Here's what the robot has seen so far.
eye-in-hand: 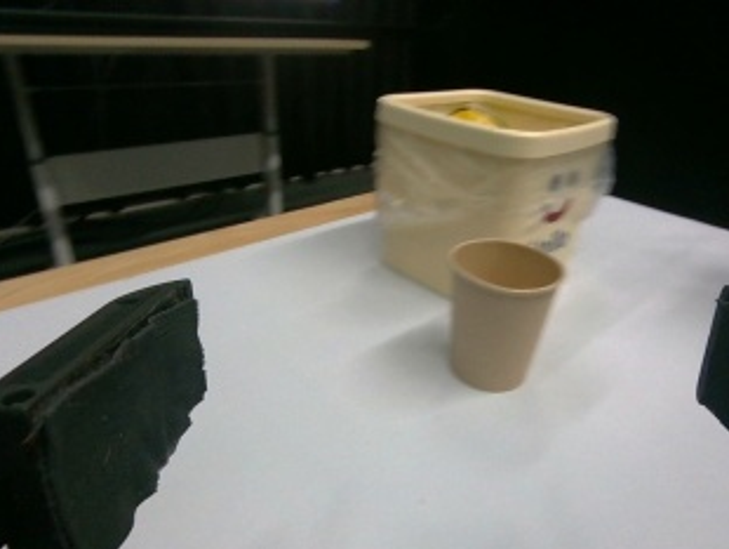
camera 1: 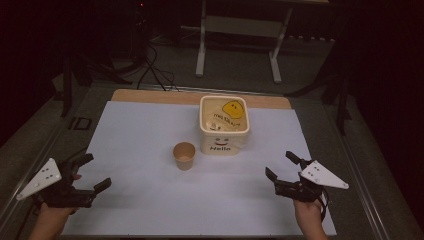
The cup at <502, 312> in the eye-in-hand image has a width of 5.7cm.
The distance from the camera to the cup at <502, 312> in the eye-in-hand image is 29.8cm.
